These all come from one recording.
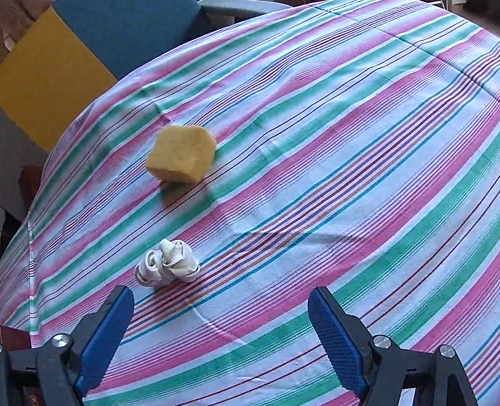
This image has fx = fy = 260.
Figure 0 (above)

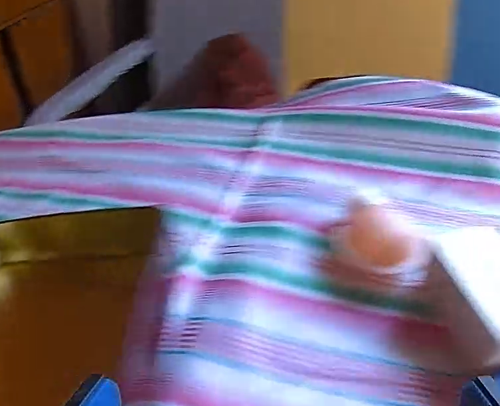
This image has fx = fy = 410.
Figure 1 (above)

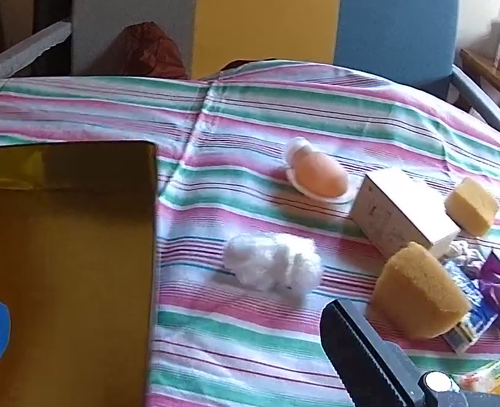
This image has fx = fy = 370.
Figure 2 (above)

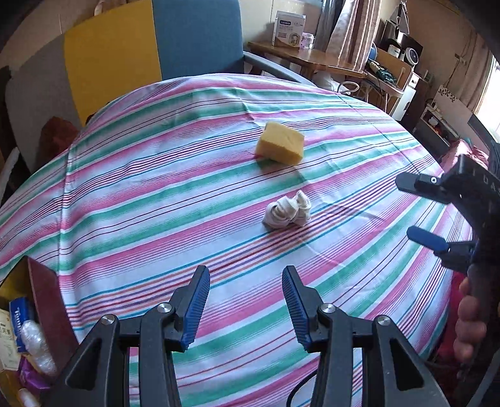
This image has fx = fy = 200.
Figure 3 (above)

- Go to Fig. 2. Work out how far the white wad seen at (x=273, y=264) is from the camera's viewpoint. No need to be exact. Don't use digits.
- Twenty-seven centimetres.
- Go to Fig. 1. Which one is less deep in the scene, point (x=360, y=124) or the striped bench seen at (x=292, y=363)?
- The striped bench seen at (x=292, y=363).
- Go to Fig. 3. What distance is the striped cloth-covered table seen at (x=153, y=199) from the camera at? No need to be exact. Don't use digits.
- Twenty-two centimetres.
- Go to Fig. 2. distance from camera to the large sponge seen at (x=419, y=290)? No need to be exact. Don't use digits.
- Twenty-five centimetres.
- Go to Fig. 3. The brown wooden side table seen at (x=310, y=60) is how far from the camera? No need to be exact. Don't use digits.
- Seventy-one centimetres.
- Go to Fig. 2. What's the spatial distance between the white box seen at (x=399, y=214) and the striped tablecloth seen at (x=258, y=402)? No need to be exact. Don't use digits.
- Twenty centimetres.
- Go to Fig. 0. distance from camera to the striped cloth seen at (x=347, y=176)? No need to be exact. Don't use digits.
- Twenty centimetres.
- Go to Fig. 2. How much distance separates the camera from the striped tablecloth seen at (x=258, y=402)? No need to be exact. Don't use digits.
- Twenty-one centimetres.
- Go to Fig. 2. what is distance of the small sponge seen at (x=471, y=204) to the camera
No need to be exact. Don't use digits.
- Thirty-seven centimetres.
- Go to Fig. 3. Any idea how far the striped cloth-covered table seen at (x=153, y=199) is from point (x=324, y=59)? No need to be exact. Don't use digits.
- One hundred twelve centimetres.
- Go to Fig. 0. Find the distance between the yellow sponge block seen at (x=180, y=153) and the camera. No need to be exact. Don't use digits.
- Twenty-three centimetres.
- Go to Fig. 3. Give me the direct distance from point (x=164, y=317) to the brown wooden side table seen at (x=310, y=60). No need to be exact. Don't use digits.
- One hundred one centimetres.
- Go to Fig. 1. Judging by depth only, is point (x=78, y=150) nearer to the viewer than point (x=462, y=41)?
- Yes.
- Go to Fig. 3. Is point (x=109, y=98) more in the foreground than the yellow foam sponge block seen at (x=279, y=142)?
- No.
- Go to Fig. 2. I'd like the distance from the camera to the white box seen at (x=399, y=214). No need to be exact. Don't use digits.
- Thirty-two centimetres.
